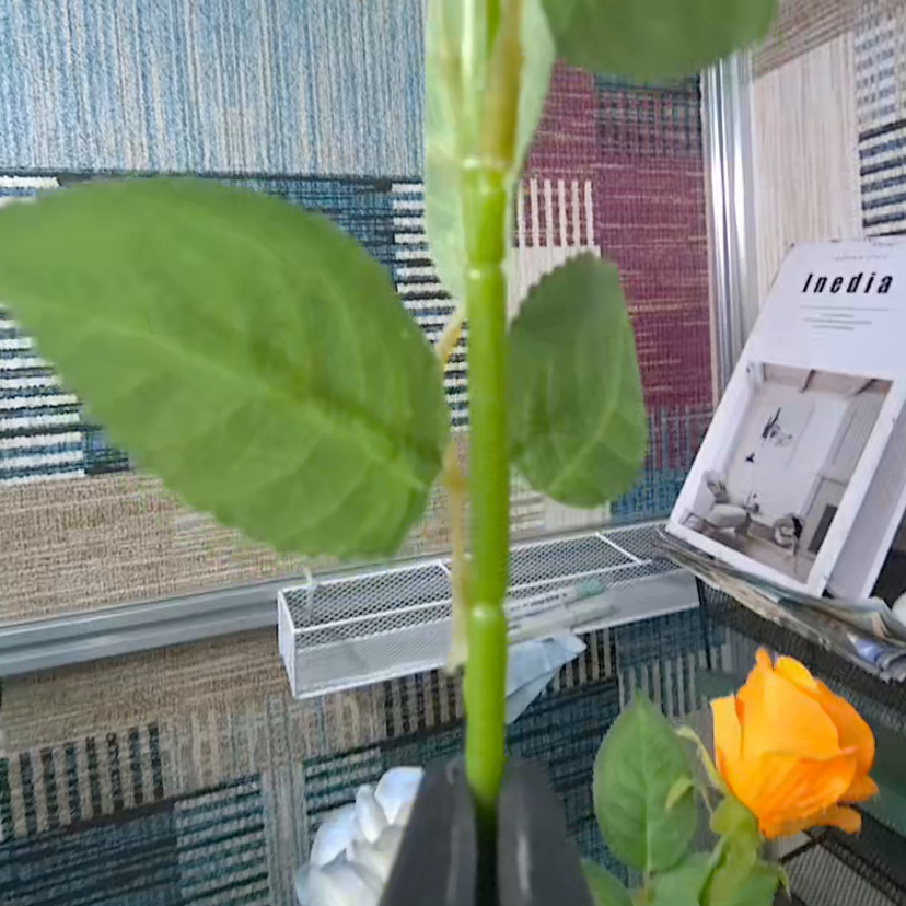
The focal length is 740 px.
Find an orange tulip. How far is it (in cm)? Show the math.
Position in the image: (791, 732)
Edge pixels: (747, 806), (843, 700)
Size in the image = √((843 − 747)² + (806 − 700)²) = 143 px
Actual size ≈ 5.4 cm
Distance from the camera = focal length × actual size / size in the image = 740 × 5.4 / 143 = 27.9 cm
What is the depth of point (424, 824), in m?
0.082
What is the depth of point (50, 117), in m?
0.547
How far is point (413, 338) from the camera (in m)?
0.076
